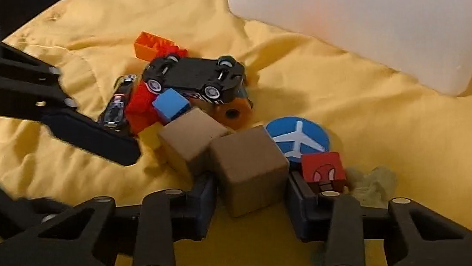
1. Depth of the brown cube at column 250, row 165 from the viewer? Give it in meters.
about 0.124 meters
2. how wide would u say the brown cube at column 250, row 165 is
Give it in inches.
about 1.1 inches
